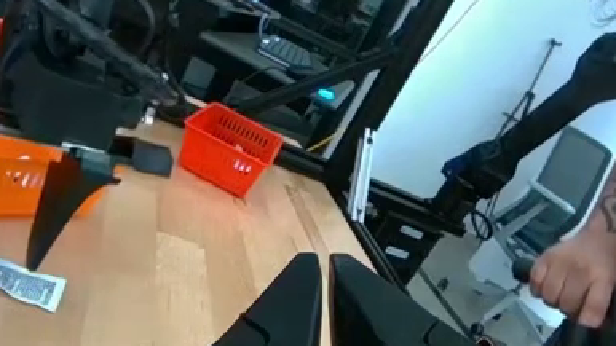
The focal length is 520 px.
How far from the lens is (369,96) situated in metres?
0.754

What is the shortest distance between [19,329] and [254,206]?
369 millimetres

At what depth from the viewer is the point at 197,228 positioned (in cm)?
51.6

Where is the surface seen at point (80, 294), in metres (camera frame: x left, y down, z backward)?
(0.159, 0.085, -0.346)

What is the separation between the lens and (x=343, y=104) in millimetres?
828

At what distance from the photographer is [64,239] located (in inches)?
15.37

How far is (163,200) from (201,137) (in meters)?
0.111

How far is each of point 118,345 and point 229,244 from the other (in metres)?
0.208

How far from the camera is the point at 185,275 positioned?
43.2 centimetres

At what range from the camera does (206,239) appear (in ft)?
1.658

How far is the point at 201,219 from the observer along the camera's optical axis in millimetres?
545

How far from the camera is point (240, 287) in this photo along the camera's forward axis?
18.06 inches

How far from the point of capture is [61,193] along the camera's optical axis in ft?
0.950

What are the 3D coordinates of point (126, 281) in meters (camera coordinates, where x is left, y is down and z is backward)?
(0.140, 0.084, -0.385)

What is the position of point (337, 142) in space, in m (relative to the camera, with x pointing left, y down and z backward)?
(-0.044, -0.047, -0.819)

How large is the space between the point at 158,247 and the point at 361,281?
1.278 feet

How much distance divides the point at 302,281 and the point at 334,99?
78.4 cm

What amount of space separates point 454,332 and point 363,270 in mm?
26
